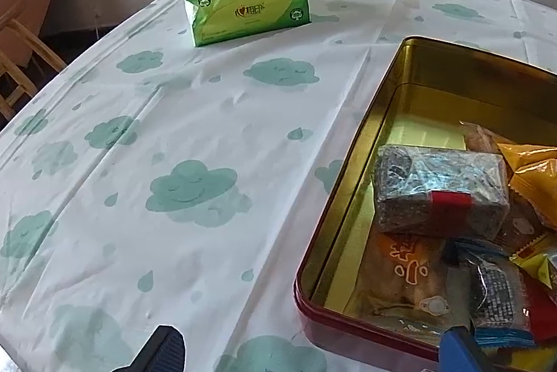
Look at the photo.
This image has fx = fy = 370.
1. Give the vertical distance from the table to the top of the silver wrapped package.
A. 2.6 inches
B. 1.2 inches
A
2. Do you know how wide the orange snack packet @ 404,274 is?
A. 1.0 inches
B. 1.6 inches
B
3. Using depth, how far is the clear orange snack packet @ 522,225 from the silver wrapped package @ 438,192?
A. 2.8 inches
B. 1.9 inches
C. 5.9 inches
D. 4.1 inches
A
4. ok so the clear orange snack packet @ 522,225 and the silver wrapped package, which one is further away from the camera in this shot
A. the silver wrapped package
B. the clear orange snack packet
B
